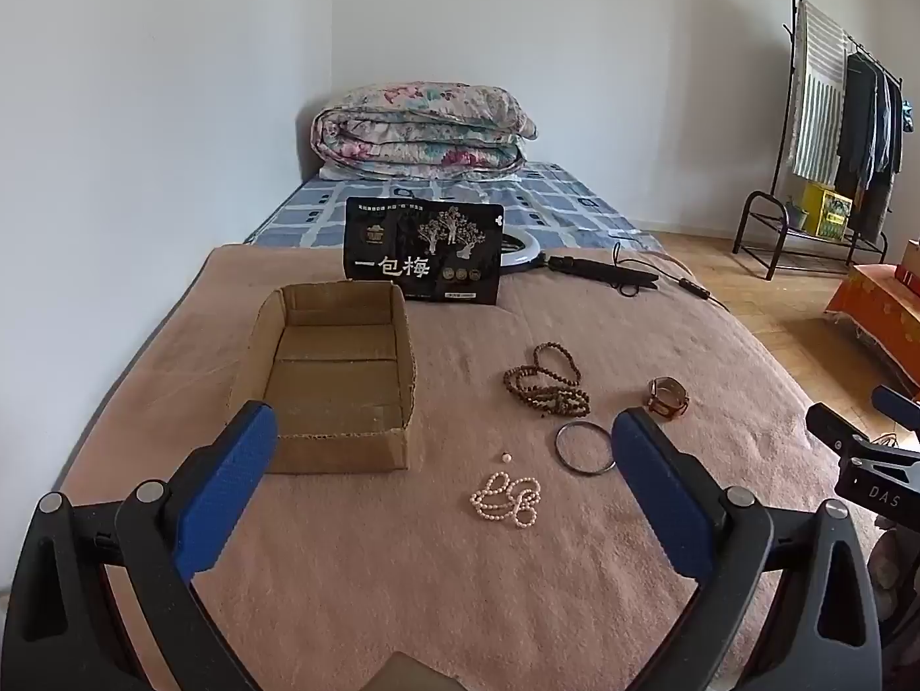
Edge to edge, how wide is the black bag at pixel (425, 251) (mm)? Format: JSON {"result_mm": 148}
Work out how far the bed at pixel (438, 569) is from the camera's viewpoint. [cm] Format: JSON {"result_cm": 26.4}
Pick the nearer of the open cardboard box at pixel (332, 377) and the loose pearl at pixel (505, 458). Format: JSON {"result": "loose pearl"}
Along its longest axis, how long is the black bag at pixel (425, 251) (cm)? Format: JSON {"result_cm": 23.5}
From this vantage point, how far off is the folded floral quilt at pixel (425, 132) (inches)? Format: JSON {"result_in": 49.3}
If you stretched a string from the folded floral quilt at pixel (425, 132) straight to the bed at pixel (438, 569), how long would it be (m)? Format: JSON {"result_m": 1.231}
